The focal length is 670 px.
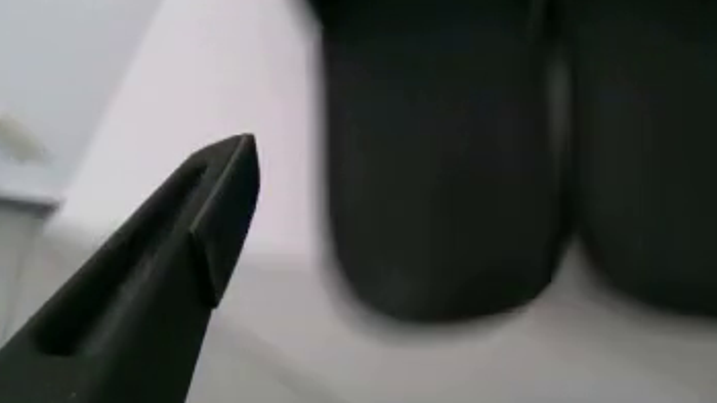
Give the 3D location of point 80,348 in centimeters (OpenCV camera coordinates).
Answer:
(-3.3, 1.8, 8.7)

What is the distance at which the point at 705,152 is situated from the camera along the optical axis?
18.5cm

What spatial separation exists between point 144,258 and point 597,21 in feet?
0.547

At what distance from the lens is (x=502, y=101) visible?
20.9 cm

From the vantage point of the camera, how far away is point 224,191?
0.116m

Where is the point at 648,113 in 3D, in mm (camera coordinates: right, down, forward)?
(89, -27, 194)

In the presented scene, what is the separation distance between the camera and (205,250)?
106 millimetres

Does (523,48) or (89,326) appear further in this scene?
(523,48)

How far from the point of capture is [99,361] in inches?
3.18

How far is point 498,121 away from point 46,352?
153 mm

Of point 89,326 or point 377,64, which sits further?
point 377,64

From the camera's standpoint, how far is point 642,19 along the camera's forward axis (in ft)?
0.669

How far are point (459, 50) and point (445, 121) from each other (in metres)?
0.026

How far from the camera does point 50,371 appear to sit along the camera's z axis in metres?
0.080

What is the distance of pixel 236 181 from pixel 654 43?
5.78 inches

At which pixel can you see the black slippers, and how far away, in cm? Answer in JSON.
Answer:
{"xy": [437, 91], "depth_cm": 21.6}

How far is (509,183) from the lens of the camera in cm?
20.1
